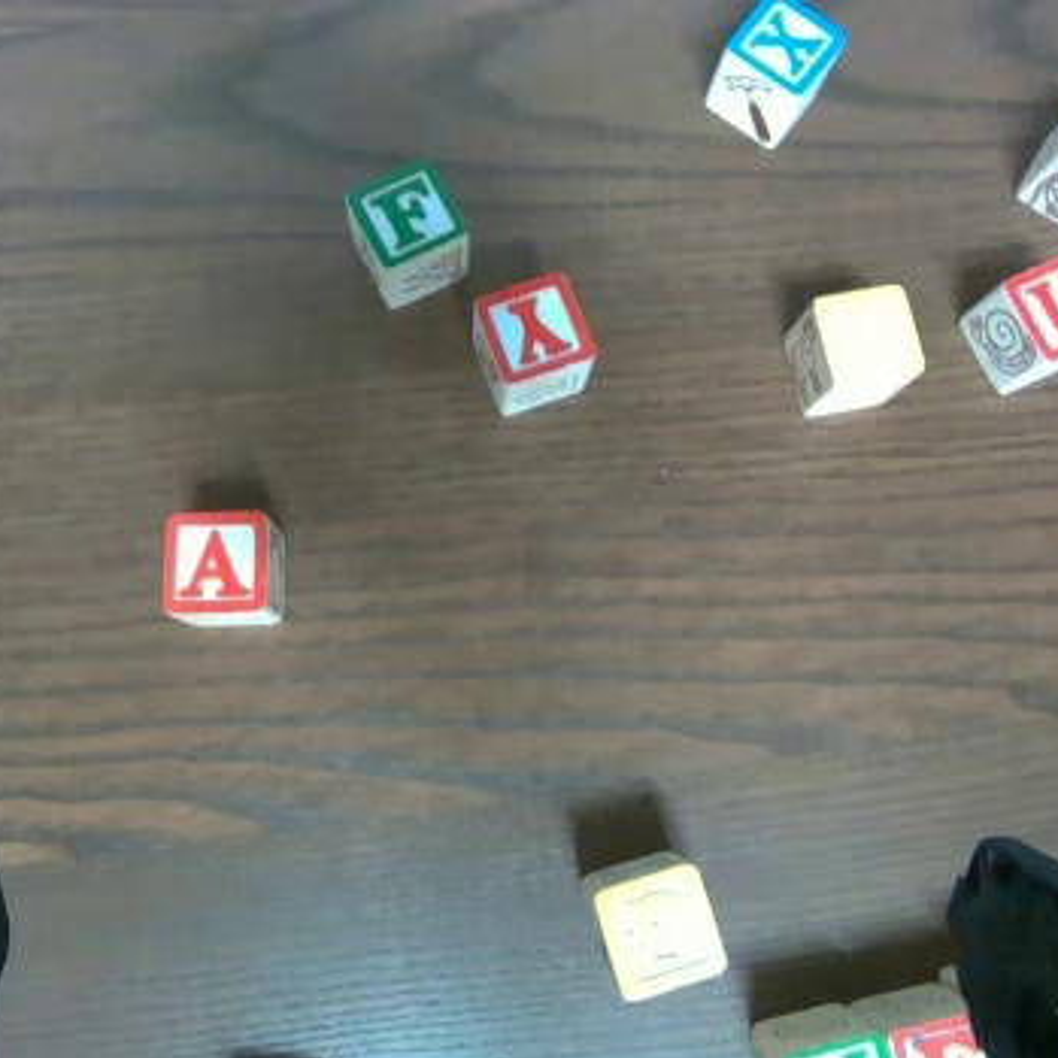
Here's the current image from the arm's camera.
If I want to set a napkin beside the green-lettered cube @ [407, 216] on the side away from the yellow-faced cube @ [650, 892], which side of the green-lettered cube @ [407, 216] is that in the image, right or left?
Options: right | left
left
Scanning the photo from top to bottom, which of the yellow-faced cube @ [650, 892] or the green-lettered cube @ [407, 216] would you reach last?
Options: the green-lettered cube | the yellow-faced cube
the yellow-faced cube
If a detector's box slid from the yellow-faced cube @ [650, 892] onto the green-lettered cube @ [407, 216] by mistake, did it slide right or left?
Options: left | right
left
